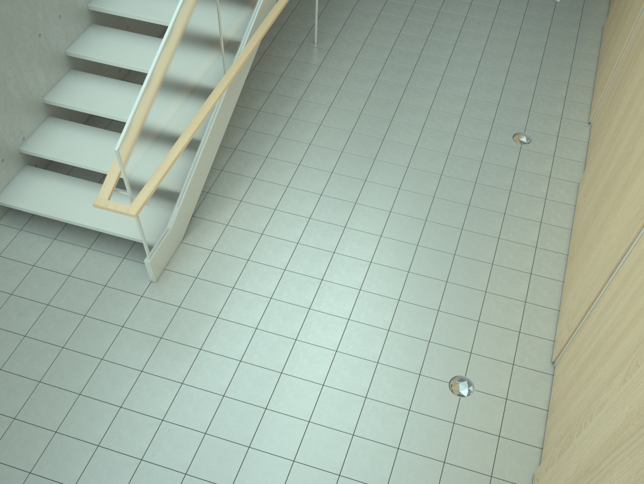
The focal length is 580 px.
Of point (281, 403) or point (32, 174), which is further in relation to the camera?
point (32, 174)

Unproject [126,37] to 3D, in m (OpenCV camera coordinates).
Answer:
(-1.78, -1.76, 6.04)

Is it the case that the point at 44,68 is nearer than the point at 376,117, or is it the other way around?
the point at 44,68

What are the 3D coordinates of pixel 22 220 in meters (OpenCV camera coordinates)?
(-2.57, -0.17, 5.26)

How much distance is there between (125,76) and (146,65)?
1235 mm

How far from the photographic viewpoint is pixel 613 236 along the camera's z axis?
391 cm

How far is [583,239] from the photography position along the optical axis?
4751mm

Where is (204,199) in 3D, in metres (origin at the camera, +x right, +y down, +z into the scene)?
(-1.05, -0.35, 5.51)

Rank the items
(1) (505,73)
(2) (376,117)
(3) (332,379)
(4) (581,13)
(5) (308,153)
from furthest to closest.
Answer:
(4) (581,13) > (1) (505,73) > (2) (376,117) > (5) (308,153) > (3) (332,379)

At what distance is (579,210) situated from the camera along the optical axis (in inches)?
210

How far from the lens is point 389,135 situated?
627 centimetres

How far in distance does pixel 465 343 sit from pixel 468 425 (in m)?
0.73

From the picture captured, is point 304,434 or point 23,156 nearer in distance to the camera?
point 304,434

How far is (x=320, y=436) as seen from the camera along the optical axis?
3.82m

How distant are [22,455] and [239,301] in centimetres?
193

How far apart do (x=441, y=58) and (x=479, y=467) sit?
4.96m

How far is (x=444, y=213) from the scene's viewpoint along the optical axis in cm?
548

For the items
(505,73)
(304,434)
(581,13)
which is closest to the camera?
(304,434)

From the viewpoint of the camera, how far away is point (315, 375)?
4182 mm

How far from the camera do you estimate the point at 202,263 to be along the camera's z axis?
195 inches

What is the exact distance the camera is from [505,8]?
8113mm

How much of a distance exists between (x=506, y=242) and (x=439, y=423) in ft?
6.40

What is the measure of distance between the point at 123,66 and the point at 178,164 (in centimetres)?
139
